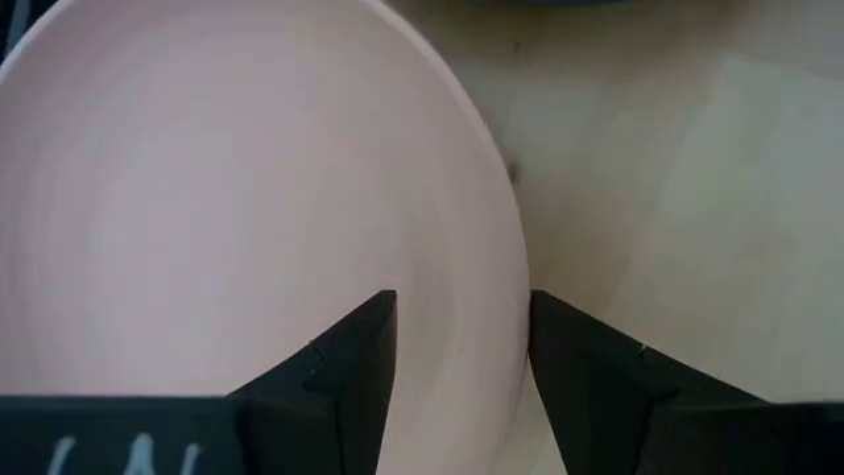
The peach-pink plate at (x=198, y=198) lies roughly 100 mm from the fingertips.
